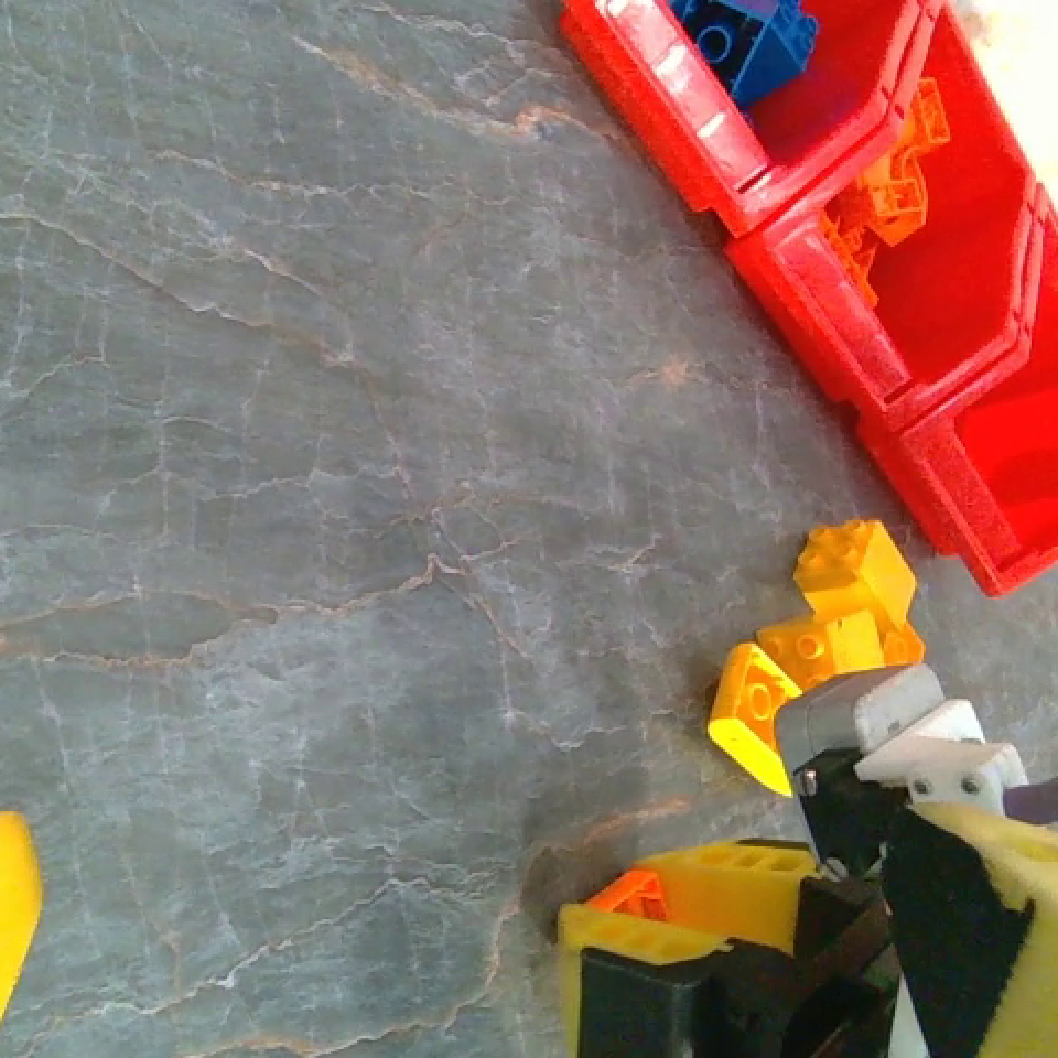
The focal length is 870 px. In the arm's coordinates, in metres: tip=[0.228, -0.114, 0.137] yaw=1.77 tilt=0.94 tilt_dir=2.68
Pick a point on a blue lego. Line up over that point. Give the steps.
Blue lego: pixel (754, 42)
Spot straight below the gripper: (87, 799)
Gap right in the image ≈ 0.210 m
Gap up in the image ≈ 0.275 m
Image right, in the arm's axes = (cos(yaw), sin(yaw)) = (cos(1.77), sin(1.77)) = (-0.198, 0.980)
Image up, in the arm's axes = (-sin(yaw), cos(yaw)) = (-0.980, -0.198)
Move = gap right * image right + gap up * image up = 0.210 * (-0.198, 0.980) + 0.275 * (-0.980, -0.198) = (-0.311, 0.151) m
Target = tip + move = (0.228, -0.114) + (-0.311, 0.151) = (-0.083, 0.037) m
Distance to move = sqrt((-0.311)^2 + 0.151^2) = 0.346 m
Already lined up (within 0.02 m)? 0.346 >= 0.02, so no
